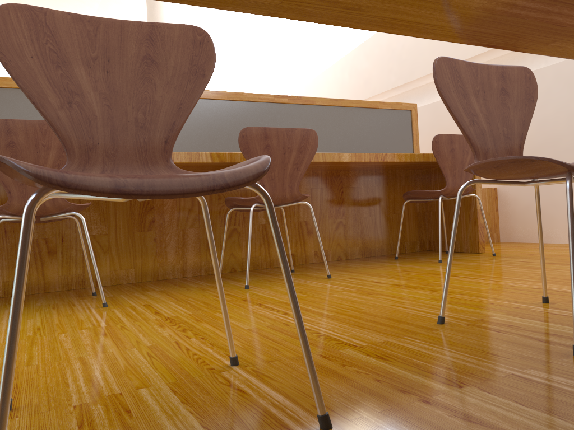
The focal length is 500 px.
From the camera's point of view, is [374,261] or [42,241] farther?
[374,261]

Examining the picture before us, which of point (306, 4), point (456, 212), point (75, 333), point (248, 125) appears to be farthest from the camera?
point (248, 125)

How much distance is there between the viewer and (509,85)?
1393 millimetres

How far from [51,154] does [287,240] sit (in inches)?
47.5

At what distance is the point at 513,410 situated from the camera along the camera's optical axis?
28.3 inches

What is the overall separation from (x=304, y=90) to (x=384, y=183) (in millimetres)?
3410

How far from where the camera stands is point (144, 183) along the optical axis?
61 cm

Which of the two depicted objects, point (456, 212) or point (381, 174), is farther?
point (381, 174)

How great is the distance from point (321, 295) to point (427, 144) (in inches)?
118

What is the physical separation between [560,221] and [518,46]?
2.93m

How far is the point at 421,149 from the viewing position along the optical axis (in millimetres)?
4499

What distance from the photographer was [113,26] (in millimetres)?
927

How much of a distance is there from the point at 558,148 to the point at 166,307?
112 inches

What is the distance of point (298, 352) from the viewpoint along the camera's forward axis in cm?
108

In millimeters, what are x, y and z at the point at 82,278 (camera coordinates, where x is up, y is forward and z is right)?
(-309, 2417, -993)

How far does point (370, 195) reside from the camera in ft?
10.5

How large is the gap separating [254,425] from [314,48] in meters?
6.10

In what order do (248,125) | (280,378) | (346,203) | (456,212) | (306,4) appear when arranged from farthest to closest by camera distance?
(346,203) → (248,125) → (456,212) → (280,378) → (306,4)

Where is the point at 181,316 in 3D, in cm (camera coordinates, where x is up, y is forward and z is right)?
(-32, 157, -33)

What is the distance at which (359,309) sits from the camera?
1.51 m

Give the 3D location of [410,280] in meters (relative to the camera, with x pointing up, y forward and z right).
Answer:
(-0.27, 2.05, 0.51)

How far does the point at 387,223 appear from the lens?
3.26 metres

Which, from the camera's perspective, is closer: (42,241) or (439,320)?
(439,320)
